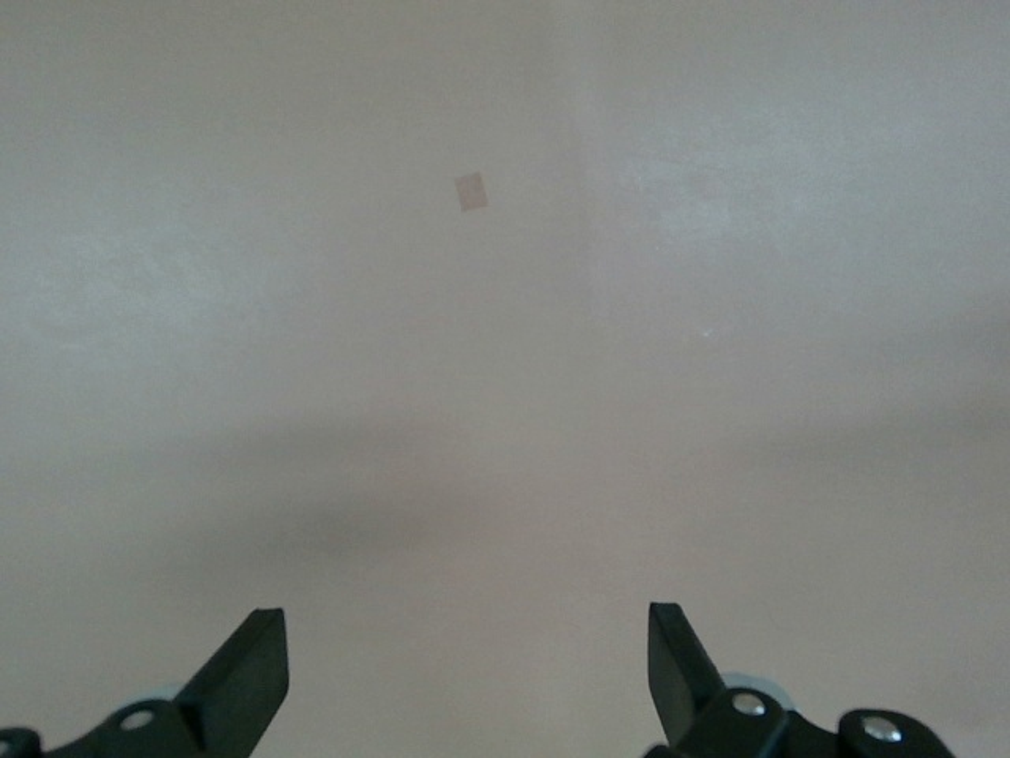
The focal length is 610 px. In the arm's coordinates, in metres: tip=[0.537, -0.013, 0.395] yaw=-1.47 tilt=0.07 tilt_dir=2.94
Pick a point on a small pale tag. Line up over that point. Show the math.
Small pale tag: pixel (467, 185)
Going straight down, the gripper lands at: (508, 385)
Offset right in the image ≈ -0.031 m
Offset up in the image ≈ 0.177 m
Image right, in the arm's axes = (cos(yaw), sin(yaw)) = (cos(-1.47), sin(-1.47)) = (0.101, -0.995)
Image up, in the arm's axes = (-sin(yaw), cos(yaw)) = (0.995, 0.101)
Move = offset right × image right + offset up × image up = -0.031 × (0.101, -0.995) + 0.177 × (0.995, 0.101) = (0.173, 0.049) m
New position = tip + move = (0.537, -0.013) + (0.173, 0.049) = (0.710, 0.036) m
Length of the move = √(0.173² + 0.049²) = 0.180 m
Already lined up (within 0.02 m)? 0.180 ≥ 0.02, so no
